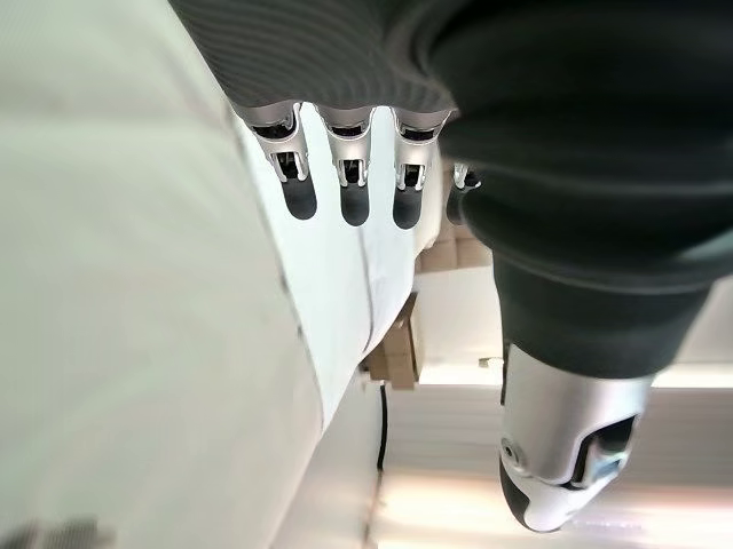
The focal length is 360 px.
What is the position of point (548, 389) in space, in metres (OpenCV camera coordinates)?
(0.031, 0.017, 0.067)

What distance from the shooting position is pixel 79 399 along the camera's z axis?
26.5cm

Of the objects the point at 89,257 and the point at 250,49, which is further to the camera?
the point at 89,257

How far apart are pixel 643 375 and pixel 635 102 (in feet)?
0.140

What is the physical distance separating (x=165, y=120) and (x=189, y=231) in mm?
108

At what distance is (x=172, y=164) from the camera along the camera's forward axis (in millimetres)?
356

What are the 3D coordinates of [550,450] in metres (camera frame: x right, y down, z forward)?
(0.033, 0.030, 0.071)

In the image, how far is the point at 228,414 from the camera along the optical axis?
1.357 ft

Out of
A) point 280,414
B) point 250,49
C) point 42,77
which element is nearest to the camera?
point 250,49

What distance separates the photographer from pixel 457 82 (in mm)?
60

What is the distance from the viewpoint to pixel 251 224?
47.2cm

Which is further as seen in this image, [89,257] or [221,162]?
[221,162]

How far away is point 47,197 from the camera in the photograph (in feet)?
0.818

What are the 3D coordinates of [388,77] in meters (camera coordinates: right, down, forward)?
(0.002, -0.045, 0.073)

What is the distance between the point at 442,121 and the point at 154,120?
35.2cm

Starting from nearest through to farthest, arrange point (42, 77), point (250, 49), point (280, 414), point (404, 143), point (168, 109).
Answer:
1. point (250, 49)
2. point (404, 143)
3. point (42, 77)
4. point (168, 109)
5. point (280, 414)

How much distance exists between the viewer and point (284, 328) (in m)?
0.539

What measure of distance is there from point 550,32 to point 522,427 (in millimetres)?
67

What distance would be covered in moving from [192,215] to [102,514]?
0.909 ft

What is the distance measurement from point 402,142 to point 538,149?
94mm

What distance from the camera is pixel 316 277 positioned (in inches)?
25.54

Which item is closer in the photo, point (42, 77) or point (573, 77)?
point (573, 77)

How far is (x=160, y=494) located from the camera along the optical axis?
1.076 ft
